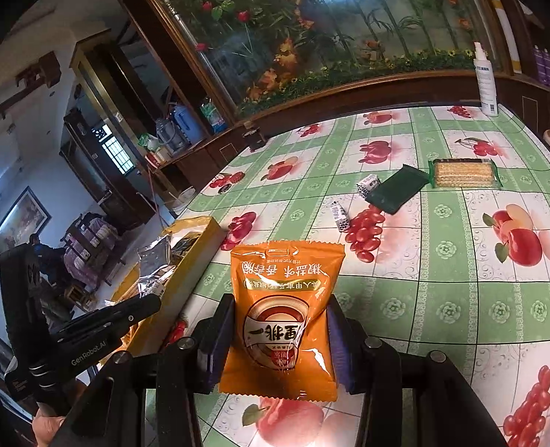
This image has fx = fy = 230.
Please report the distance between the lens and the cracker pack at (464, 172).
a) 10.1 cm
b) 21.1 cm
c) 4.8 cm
b
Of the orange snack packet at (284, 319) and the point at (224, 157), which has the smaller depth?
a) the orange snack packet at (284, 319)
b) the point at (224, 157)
a
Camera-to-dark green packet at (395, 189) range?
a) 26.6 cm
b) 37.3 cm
a
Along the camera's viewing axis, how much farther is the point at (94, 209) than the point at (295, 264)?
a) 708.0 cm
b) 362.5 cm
b
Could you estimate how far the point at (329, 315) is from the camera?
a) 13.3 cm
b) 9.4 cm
b
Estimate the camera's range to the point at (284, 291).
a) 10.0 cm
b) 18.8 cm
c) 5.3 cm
a
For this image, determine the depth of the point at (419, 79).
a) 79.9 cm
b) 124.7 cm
a
